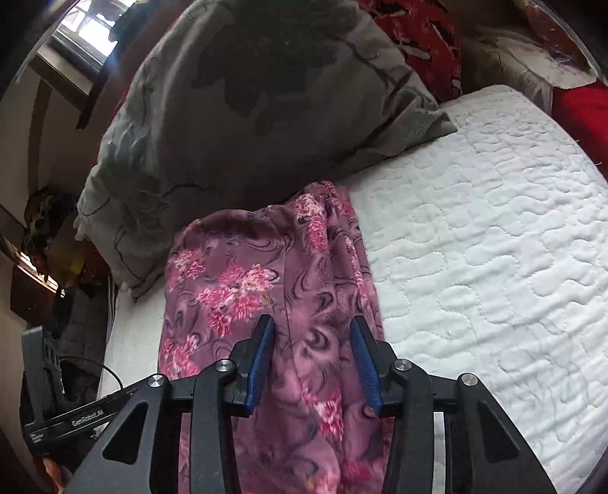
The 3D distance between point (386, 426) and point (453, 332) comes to 6 centimetres.
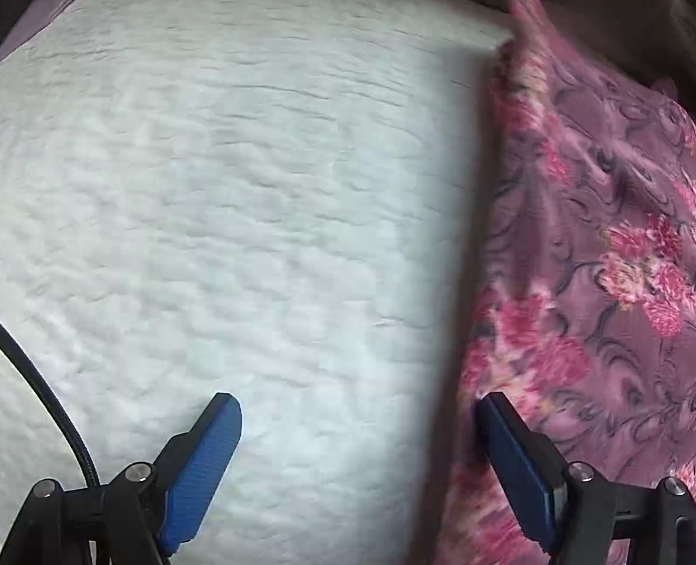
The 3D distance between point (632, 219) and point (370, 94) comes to 14 centimetres.
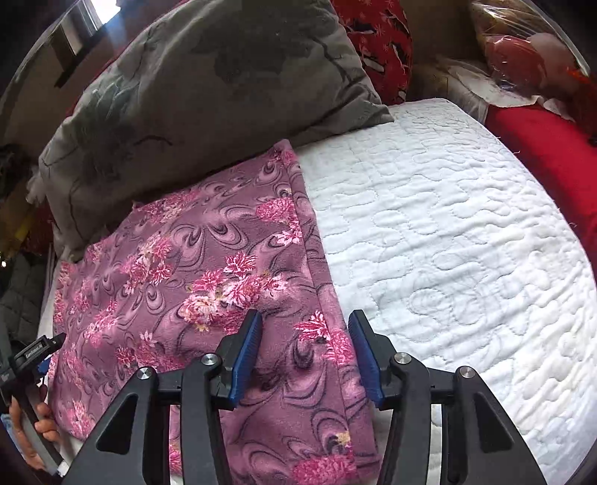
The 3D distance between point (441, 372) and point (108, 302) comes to 26 centimetres.
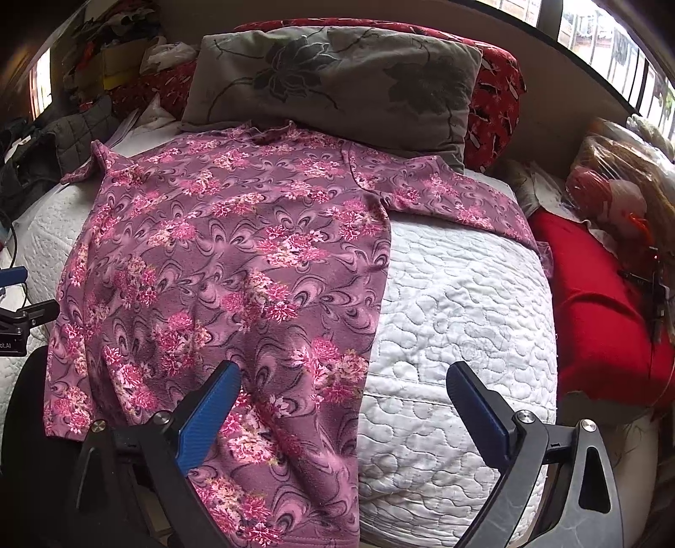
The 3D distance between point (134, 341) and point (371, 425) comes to 22 centimetres.
